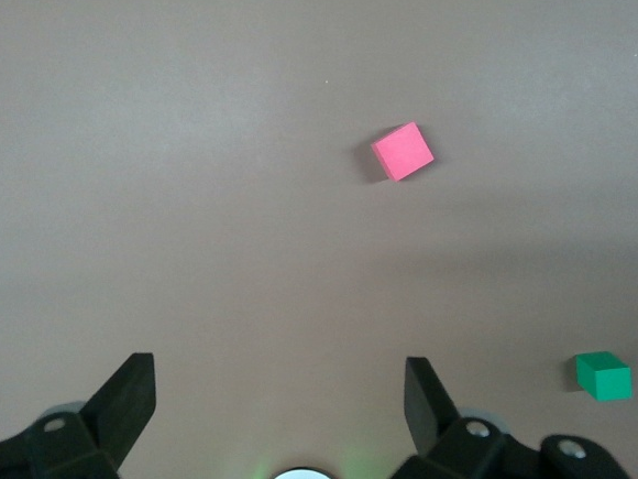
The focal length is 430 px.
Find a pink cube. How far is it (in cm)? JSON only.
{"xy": [403, 151], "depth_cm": 57.3}
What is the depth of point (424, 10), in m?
0.60
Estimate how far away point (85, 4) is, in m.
0.62
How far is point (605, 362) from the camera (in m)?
0.64
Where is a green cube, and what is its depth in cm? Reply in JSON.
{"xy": [603, 373], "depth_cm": 61.9}
